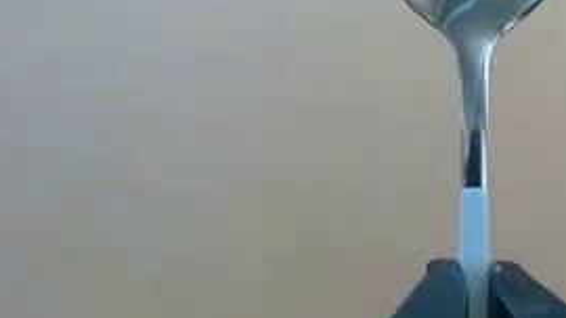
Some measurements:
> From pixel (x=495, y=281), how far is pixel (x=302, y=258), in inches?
roughly 7.0 inches
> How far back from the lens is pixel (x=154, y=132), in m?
0.296 meters from the camera.
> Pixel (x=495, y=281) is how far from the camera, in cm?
9.1 centimeters from the camera.
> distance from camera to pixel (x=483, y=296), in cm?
The camera is 9.2 centimeters from pixel (x=483, y=296).
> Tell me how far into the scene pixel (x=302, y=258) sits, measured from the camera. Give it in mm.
Its depth is about 267 millimeters.
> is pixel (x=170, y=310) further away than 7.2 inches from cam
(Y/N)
Y
